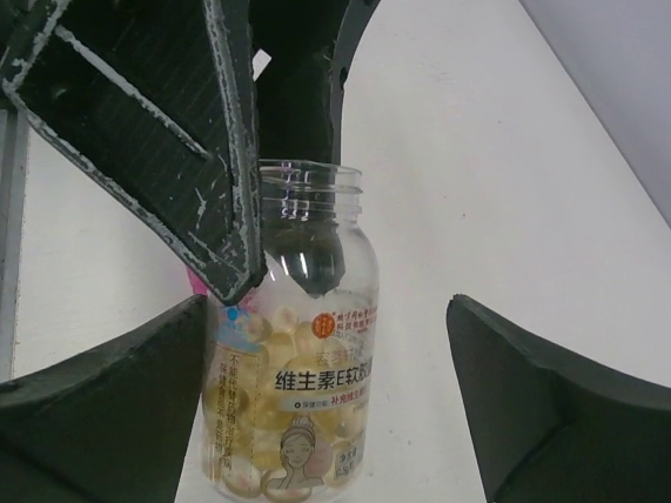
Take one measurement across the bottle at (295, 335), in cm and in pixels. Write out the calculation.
Physical span ~ 4.3 cm
Opposite edges: (212, 329), (373, 342)
Apparent span = sqrt((373 - 212)**2 + (342 - 329)**2) = 162 px
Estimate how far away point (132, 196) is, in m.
0.116
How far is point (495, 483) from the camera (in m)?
0.107
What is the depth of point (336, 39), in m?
0.160
